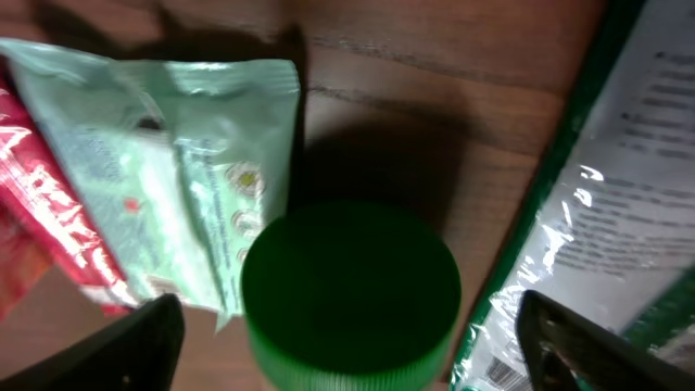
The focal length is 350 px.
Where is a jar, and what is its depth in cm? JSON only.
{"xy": [351, 280], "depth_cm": 10.2}
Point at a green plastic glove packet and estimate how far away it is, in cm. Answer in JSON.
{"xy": [167, 131], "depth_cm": 9.8}
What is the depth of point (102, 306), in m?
0.20
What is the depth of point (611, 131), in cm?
9.2
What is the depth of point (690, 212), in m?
0.10
